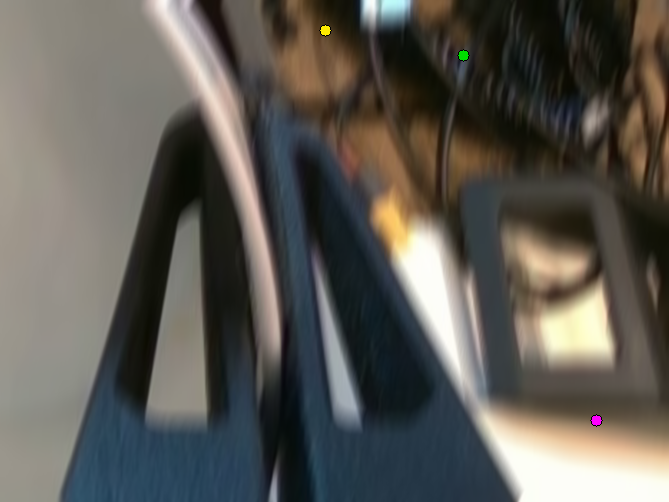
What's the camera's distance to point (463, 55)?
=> 0.396 m, roughly.
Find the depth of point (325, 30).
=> Looks like 0.377 m.
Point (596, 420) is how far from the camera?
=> Somewhere near 0.370 m.
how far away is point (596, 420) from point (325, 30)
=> Roughly 0.180 m in a straight line.
